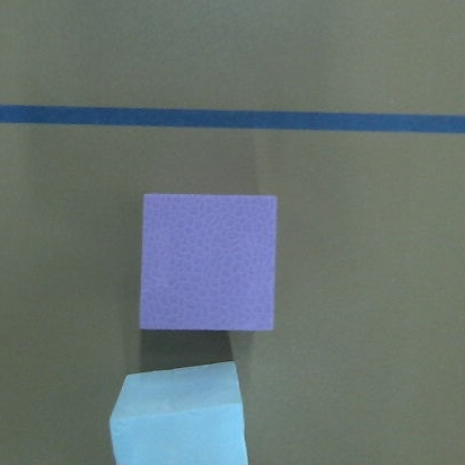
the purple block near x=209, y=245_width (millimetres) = 60
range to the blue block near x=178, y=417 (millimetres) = 230
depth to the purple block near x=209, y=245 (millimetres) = 235
